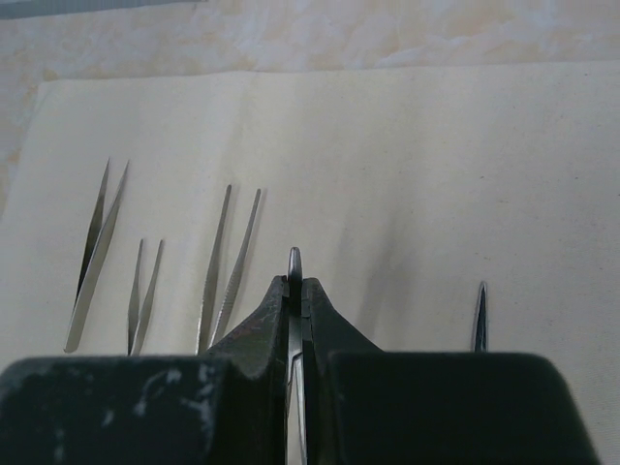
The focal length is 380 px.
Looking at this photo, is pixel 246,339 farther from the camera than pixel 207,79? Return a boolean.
False
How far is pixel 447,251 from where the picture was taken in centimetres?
Roughly 17.2 centimeters.
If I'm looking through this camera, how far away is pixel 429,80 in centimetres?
Roughly 19.0 centimeters.
